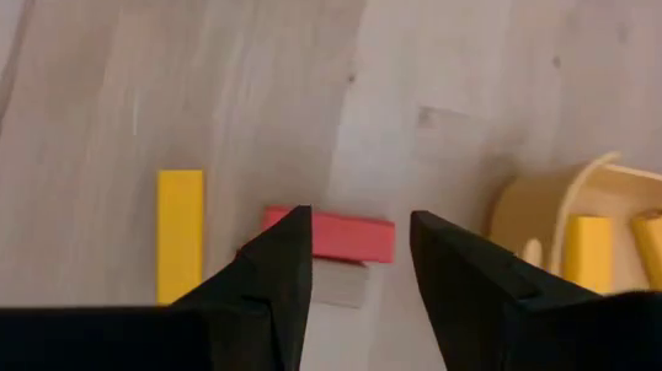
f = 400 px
forward reach from the fingertips to the red block located at <342, 235> (mm): 103
forward reach from the fingertips to the yellow block located at <180, 234> (mm): 92
Aim at the yellow block located at <180, 234> image vertical direction: down
lateral move to align with the yellow block located at <180, 234> (mm; use signs: + is left): 88
